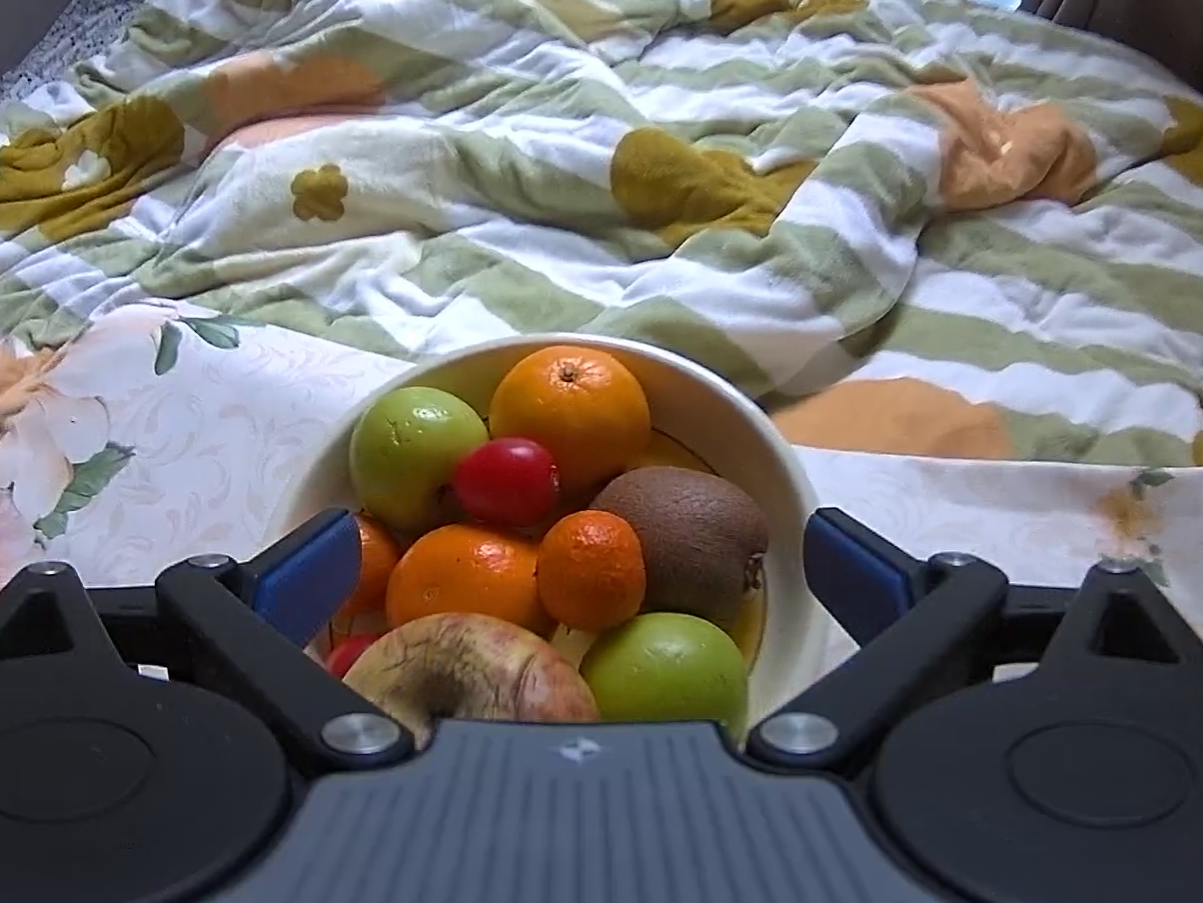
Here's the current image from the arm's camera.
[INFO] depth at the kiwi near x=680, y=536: 22.3 centimeters
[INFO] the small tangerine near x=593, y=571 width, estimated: 3.1 centimeters
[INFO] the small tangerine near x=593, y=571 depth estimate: 19.9 centimeters
